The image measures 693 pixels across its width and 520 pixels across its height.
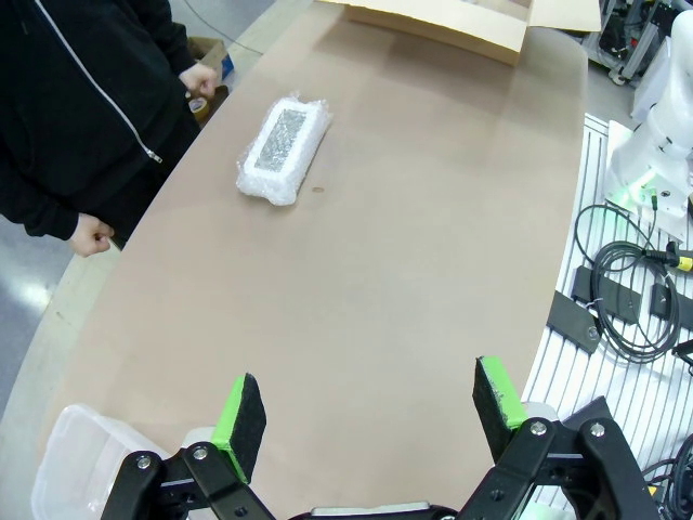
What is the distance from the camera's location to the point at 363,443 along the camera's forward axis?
0.428 metres

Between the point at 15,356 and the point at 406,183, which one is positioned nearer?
the point at 406,183

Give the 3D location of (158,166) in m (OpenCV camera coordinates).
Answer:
(-0.353, -0.185, 0.669)

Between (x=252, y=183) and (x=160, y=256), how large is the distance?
17.5cm

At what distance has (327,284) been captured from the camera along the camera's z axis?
0.498 metres

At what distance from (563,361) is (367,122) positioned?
0.507m

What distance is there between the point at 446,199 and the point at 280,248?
237 millimetres

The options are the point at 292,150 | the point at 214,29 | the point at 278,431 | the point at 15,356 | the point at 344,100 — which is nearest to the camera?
the point at 278,431

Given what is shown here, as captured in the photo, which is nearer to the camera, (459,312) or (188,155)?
(459,312)

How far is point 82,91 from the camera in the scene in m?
0.463

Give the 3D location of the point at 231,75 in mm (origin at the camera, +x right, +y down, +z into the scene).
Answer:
(-619, -1024, 1897)

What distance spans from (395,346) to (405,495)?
184 millimetres

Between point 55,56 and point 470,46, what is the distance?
0.689 metres

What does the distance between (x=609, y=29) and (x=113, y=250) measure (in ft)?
9.153

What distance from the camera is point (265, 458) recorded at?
1.398 feet

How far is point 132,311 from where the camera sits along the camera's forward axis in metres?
0.502

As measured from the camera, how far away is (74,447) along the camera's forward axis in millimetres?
370

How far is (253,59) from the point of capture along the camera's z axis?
6.317ft

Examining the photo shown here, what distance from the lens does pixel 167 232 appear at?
54.1 cm

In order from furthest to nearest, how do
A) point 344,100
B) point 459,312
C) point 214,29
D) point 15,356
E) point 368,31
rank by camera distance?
point 214,29, point 15,356, point 368,31, point 344,100, point 459,312

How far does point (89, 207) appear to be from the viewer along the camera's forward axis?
23.70 inches

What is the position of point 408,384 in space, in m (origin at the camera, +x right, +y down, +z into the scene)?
(0.076, 0.143, 0.449)

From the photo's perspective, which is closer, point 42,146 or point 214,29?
point 42,146
